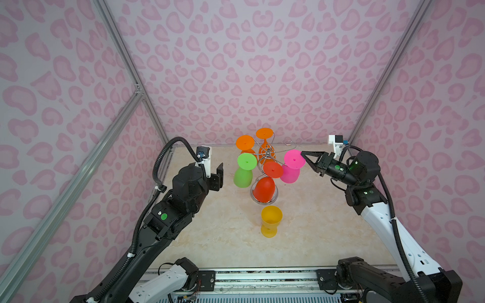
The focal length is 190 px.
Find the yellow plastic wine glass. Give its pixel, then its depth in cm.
(272, 215), 76.8 cm
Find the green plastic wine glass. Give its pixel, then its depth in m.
(246, 162), 0.712 m
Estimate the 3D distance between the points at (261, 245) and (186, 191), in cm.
53.9
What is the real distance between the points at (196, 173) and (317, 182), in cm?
78.4
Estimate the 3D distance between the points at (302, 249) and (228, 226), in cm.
34.6
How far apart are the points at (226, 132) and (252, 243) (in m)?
0.67
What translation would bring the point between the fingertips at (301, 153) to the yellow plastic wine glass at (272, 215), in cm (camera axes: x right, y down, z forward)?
-9.5, 25.0, 9.5
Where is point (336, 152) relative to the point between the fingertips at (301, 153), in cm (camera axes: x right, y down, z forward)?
9.7, 0.0, -5.4
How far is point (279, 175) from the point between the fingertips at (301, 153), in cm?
11.3
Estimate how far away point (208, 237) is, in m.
0.87
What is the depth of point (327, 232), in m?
0.88
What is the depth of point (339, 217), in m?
0.93
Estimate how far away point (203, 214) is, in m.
0.94
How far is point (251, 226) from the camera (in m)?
0.90
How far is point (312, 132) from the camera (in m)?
1.20
